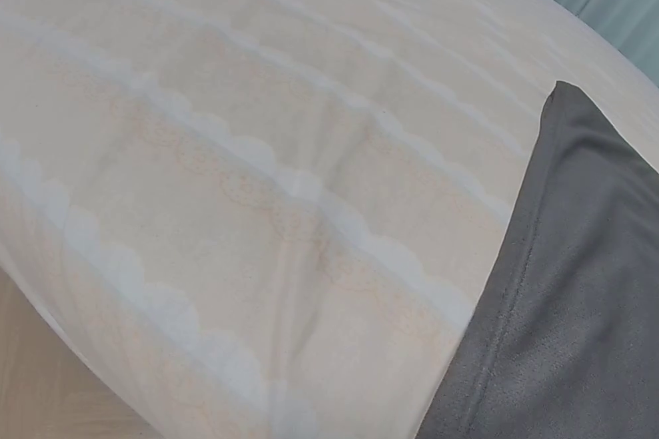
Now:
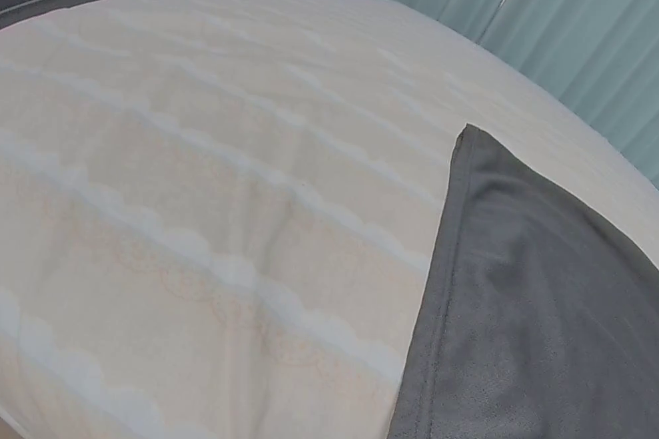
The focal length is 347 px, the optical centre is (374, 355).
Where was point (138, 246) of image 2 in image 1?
[201, 149]
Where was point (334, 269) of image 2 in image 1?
[407, 198]
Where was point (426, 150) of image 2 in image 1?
[517, 101]
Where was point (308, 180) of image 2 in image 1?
[390, 108]
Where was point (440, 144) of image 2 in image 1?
[531, 98]
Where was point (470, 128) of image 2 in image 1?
[564, 85]
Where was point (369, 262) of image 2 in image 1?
[446, 198]
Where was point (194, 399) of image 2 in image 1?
[236, 308]
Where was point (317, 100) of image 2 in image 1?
[406, 36]
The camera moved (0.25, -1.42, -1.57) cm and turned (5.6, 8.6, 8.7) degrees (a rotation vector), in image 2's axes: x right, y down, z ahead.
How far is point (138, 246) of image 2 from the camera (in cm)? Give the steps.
Match in image 1: (201, 149)
Lens distortion: too large to triangulate
Depth ~ 14.3 cm
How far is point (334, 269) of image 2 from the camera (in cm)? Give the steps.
Match in image 1: (407, 198)
Lens distortion: too large to triangulate
Depth ~ 18.1 cm
